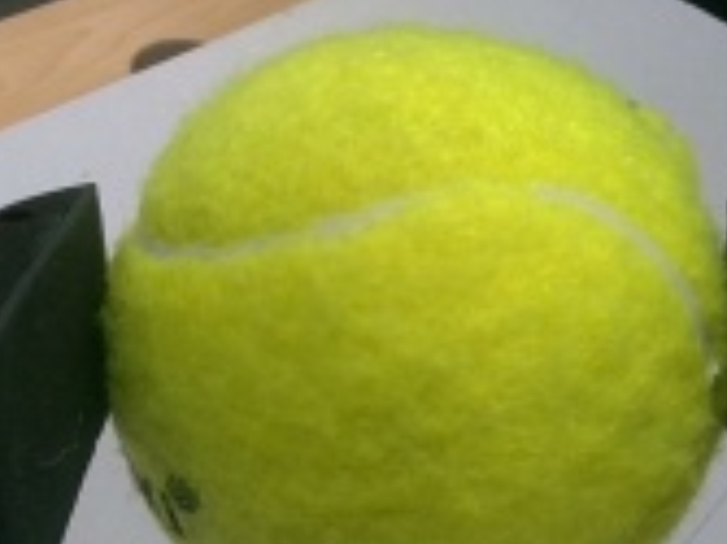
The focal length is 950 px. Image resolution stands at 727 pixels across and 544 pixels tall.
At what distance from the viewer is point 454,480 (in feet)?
0.221

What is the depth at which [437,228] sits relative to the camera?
6.8cm

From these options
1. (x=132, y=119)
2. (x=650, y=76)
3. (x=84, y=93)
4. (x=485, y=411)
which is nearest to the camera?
(x=485, y=411)

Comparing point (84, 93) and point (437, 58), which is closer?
point (437, 58)

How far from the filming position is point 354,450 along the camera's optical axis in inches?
2.66

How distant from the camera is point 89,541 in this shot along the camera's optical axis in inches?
10.41

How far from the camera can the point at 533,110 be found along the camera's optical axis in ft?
0.245

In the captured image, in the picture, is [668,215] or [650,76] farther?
[650,76]

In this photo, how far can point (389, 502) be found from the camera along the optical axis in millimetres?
68

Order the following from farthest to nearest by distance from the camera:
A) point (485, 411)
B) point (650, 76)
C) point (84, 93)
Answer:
point (650, 76)
point (84, 93)
point (485, 411)

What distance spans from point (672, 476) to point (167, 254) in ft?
0.148

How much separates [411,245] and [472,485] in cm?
1.8

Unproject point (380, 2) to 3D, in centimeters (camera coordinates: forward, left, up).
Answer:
(50.7, -0.9, 14.1)

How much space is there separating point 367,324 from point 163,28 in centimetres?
46.9

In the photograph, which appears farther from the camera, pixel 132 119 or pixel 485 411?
pixel 132 119

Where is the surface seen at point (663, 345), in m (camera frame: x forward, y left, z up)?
(0.073, -0.023, -0.006)

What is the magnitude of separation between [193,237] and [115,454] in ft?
0.747

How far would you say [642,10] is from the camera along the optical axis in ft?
1.774

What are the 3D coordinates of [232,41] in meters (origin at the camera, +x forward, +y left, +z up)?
(0.465, 0.063, 0.111)

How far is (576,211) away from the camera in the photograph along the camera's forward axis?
7.0 centimetres

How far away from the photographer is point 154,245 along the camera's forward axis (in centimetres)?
8.0

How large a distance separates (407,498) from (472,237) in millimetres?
19
